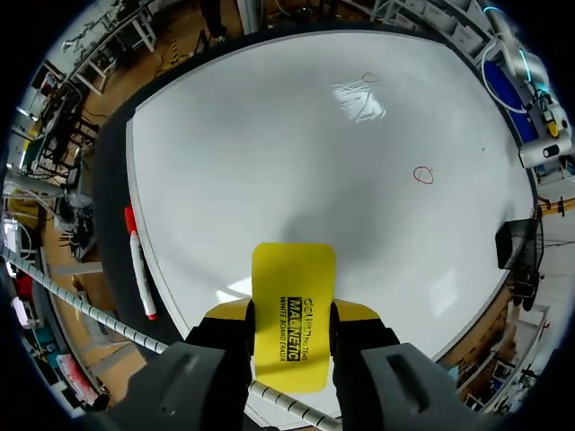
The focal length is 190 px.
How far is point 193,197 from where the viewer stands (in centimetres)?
18.7

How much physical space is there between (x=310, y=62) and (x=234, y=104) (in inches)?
5.21

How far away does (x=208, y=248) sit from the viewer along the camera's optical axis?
181 mm

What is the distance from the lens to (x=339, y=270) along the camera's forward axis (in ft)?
0.588

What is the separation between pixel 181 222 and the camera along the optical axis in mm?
184

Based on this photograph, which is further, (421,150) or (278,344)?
(421,150)

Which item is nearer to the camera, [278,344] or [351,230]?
[278,344]

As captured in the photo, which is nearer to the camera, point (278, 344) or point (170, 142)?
point (278, 344)

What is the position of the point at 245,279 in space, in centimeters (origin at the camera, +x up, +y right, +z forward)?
(-5.9, -4.6, 17.8)

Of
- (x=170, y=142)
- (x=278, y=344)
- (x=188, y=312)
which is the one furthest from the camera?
(x=170, y=142)

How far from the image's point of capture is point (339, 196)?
0.612ft

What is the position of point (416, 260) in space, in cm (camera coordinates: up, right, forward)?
(-4.7, 14.2, 18.0)

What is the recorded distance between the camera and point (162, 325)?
0.173 metres

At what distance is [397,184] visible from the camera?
0.617 ft

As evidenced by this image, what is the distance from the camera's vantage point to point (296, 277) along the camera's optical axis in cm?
9.4

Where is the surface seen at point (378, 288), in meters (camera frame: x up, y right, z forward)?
(-0.073, 0.092, 0.177)

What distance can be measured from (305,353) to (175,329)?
0.187m

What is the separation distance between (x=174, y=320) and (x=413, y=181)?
33.0 cm

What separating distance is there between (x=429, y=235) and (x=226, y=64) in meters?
0.375

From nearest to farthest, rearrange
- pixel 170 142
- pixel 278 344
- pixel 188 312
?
1. pixel 278 344
2. pixel 188 312
3. pixel 170 142

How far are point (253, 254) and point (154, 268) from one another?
170 millimetres

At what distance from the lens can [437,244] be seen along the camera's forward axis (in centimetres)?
18.1

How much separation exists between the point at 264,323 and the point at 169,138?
0.244 metres
